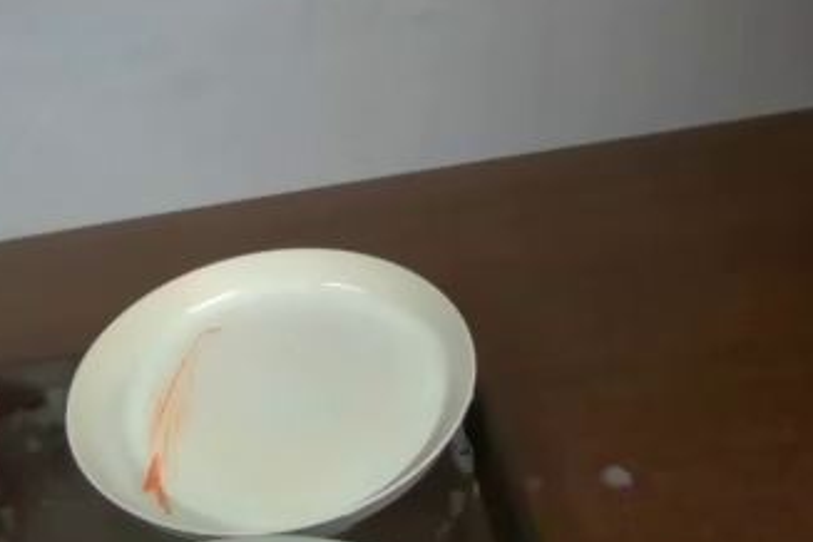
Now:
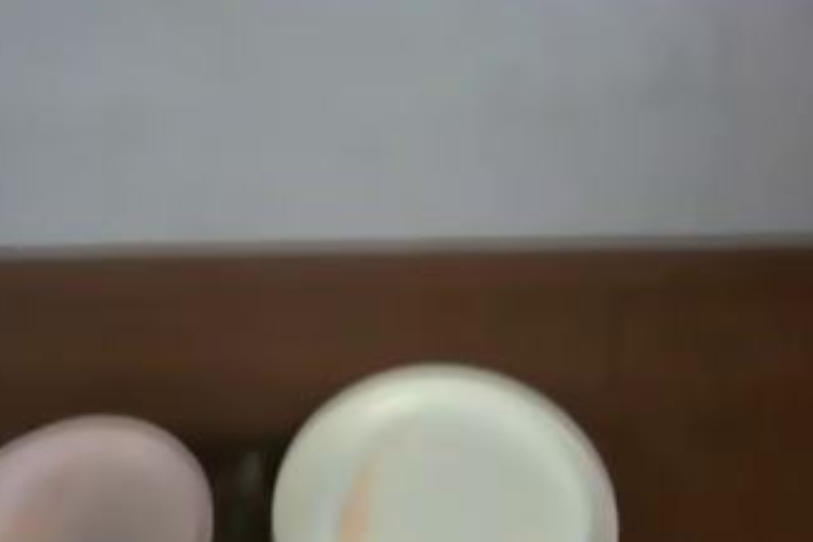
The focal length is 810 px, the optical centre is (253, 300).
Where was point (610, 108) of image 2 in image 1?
[409, 11]
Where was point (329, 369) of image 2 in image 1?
hidden
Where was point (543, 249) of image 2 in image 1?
[374, 185]
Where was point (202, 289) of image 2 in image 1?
[12, 269]
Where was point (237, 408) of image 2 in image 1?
[43, 355]
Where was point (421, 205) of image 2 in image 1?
[241, 150]
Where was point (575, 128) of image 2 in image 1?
[379, 38]
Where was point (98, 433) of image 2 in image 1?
out of view
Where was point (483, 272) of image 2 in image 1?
[315, 209]
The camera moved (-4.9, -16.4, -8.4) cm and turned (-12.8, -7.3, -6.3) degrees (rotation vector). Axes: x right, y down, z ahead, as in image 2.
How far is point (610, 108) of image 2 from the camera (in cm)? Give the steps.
In image 1: (409, 11)
Lens distortion: small
With the camera's turn undone = (409, 11) rotated by (12.8, 7.3, 6.3) degrees = (592, -202)
Disparity in y = -202 - 108 = -310 px
Pixels from centre = -202 - 300 = -502 px
Depth = (focal length × move down - pixels from centre × move ahead) / disparity = (810 × (-16.4) - (-502) × (-8.4)) / (-310) = (-13284 - 4216.8) / (-310) = -17500.8 / (-310) = 56.5 cm
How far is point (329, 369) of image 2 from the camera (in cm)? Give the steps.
In image 1: hidden, so can't triangulate
Estimated depth ≈ 58.8 cm
